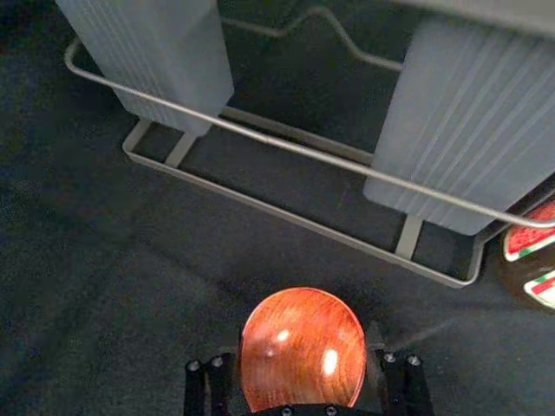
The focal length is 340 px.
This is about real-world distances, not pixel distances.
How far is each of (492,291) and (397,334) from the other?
0.208ft

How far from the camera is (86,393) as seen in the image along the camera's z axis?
187 mm

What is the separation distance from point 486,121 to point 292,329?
0.136 m

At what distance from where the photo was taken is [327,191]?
232mm

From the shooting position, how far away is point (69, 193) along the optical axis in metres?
0.240

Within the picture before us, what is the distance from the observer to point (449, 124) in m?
0.111

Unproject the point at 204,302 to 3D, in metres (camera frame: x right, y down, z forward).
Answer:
(-0.044, 0.056, 0.206)

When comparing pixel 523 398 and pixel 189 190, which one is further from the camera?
pixel 189 190

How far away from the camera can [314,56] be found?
0.289 meters

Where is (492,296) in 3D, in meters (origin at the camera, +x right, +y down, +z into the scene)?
(0.127, 0.052, 0.199)

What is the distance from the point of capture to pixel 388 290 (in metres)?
0.204

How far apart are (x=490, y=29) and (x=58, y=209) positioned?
10.18 inches

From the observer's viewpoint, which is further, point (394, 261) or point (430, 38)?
point (394, 261)

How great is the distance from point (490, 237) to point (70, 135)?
0.975 feet

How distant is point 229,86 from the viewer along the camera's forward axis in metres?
0.201

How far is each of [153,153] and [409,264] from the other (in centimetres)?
19.0

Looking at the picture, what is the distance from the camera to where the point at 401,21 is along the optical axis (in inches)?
12.03

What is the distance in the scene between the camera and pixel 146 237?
224mm

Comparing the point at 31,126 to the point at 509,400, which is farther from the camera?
the point at 31,126

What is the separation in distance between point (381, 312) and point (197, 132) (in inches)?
5.97

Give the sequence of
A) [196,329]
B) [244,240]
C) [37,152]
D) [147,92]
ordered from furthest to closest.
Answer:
[37,152] > [244,240] > [196,329] > [147,92]

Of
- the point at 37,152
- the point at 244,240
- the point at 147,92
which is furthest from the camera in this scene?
the point at 37,152

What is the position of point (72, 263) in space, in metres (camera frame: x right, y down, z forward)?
(-0.133, 0.035, 0.219)
